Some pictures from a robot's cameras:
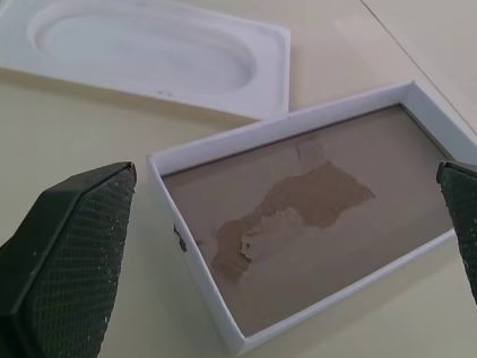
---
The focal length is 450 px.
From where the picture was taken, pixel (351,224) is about 22 cm away.
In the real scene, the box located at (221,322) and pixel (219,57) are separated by 17 cm, point to point.
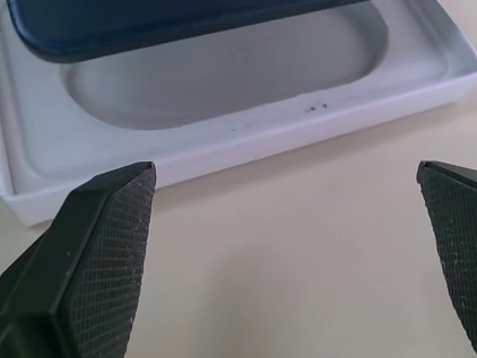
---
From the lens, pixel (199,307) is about 13 cm away.
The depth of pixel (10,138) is 15 cm.
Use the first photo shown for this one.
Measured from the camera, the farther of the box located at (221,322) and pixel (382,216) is pixel (382,216).
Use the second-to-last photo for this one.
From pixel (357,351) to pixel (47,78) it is 21 cm.
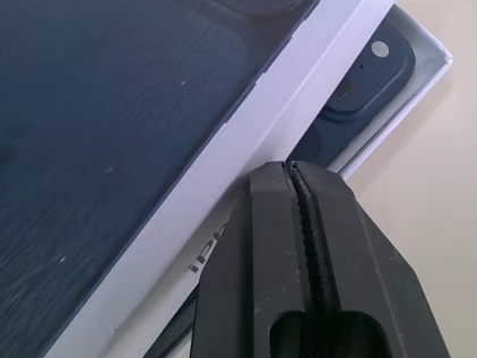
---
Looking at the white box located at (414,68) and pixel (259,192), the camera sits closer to pixel (259,192).
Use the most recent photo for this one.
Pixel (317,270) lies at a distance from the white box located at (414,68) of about 12 cm.
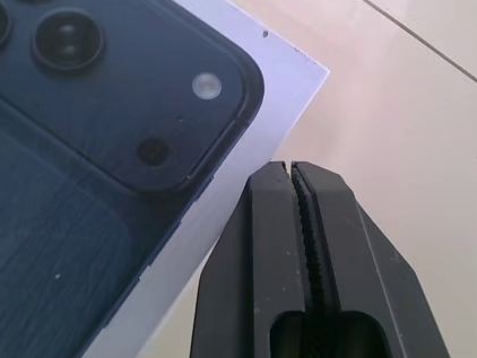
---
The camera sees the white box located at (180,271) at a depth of 9 cm.
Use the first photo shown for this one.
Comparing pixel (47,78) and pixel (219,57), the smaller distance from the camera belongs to pixel (47,78).
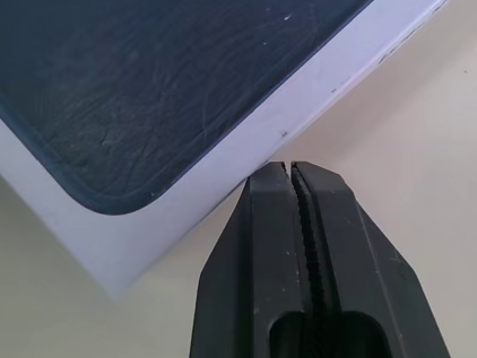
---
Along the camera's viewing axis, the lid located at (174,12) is 10 cm out.
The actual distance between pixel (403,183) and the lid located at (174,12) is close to 7 cm.
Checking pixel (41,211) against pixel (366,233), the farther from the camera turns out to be pixel (41,211).
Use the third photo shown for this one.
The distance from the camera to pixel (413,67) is 16 cm.
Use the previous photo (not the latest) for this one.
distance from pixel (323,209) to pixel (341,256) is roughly 1 cm
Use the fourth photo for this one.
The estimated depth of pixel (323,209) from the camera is 7 cm.
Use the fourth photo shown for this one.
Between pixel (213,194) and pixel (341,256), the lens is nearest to pixel (341,256).
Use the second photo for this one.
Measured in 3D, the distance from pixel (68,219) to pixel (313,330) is 9 cm.
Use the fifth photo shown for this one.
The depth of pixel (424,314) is 6 cm.
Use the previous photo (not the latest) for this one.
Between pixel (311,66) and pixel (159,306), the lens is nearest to pixel (159,306).
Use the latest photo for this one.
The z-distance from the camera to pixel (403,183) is 12 cm.
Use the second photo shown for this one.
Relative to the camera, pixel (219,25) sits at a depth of 13 cm.
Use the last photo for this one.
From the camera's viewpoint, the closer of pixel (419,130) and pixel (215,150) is pixel (215,150).
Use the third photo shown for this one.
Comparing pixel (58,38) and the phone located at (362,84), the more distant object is the phone located at (362,84).
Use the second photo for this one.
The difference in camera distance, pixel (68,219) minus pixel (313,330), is -7 cm.
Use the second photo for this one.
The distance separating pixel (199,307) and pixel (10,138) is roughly 9 cm.
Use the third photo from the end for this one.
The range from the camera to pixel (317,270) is 6 cm.
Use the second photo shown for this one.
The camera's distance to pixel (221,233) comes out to 15 cm.
